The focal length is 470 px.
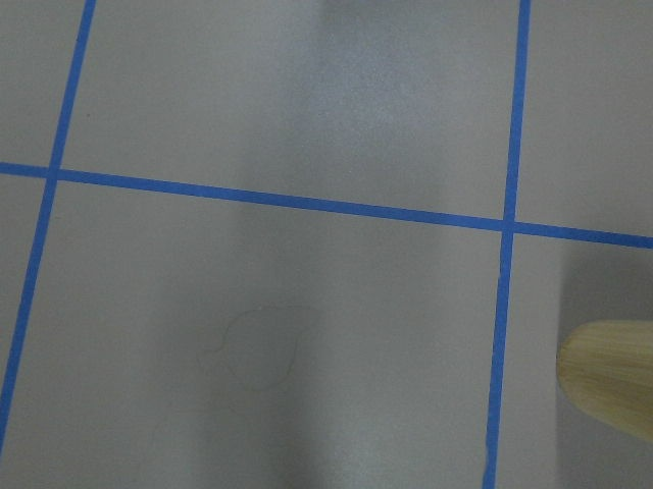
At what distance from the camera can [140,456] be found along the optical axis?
0.38m

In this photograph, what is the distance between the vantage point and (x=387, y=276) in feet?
1.31

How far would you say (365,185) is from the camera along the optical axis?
1.342 ft

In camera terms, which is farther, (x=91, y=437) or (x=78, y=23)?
(x=78, y=23)

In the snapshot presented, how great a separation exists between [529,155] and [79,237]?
15.59 inches

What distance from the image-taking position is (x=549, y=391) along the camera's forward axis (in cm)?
38.5

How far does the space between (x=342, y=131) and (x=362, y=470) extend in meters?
0.28

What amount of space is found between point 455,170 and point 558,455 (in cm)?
24.8

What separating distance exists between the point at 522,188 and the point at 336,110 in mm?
176

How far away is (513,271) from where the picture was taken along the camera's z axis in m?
0.40

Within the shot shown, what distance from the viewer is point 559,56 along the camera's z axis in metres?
0.42

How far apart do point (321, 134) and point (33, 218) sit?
261mm

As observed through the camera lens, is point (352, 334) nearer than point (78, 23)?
Yes

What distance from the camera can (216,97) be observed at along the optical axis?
421 millimetres

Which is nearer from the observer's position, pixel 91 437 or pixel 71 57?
pixel 91 437

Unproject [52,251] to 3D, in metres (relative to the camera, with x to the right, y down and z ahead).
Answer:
(-0.237, 0.007, 0.405)

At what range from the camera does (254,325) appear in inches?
15.55

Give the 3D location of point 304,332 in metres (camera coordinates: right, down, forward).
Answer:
(-0.019, 0.075, 0.394)

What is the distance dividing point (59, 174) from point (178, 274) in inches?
5.49

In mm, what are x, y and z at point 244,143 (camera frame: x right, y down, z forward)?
(-73, -88, 415)

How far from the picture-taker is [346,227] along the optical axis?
405mm
